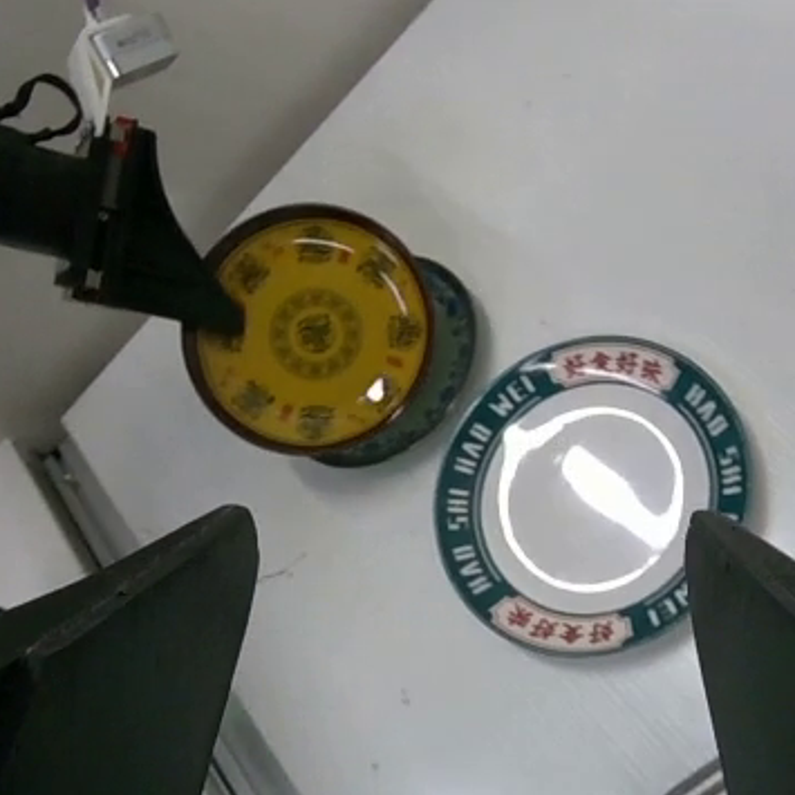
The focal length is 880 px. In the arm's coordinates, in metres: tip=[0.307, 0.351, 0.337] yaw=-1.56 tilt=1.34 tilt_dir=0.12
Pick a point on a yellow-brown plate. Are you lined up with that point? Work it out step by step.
Yellow-brown plate: pixel (310, 328)
Where the gripper would land, going straight down: (770, 726)
Gap right in the image ≈ -0.230 m
Gap up in the image ≈ 0.230 m
Image right, in the arm's axes = (cos(yaw), sin(yaw)) = (cos(-1.56), sin(-1.56)) = (0.011, -1.000)
Image up, in the arm's axes = (-sin(yaw), cos(yaw)) = (1.000, 0.011)
Move = gap right × image right + gap up × image up = -0.230 × (0.011, -1.000) + 0.230 × (1.000, 0.011) = (0.227, 0.233) m
Goal = tip + move = (0.307, 0.351) + (0.227, 0.233) = (0.534, 0.584) m
Distance to move = √(0.227² + 0.233²) = 0.325 m
Lined up (within 0.02 m)? 0.325 ≥ 0.02, so no
